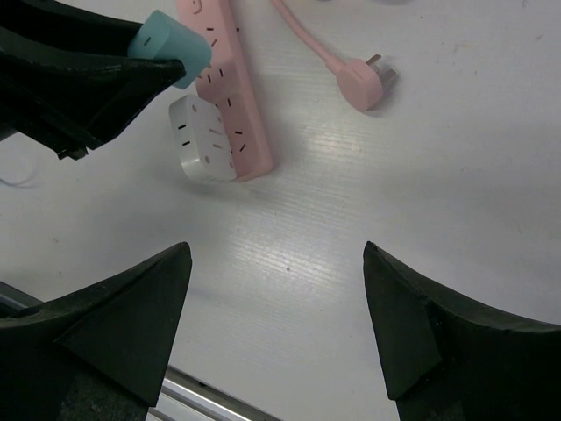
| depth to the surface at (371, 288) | 5 inches |
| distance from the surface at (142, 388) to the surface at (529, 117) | 11 inches |
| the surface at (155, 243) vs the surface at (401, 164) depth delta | 4 inches |
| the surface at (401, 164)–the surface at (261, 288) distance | 6 inches |
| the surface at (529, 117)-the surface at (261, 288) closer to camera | The surface at (529, 117) |
